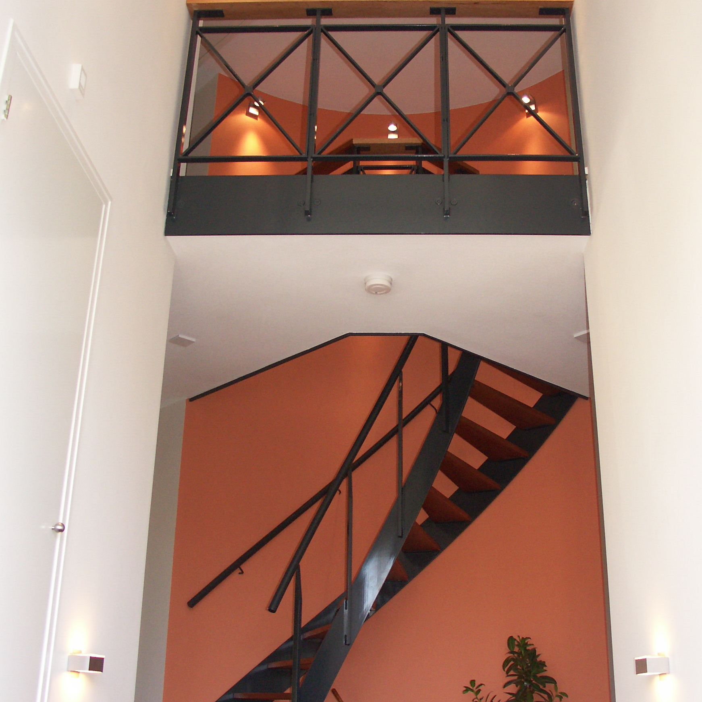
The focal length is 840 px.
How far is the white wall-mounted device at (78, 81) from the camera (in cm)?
274.3
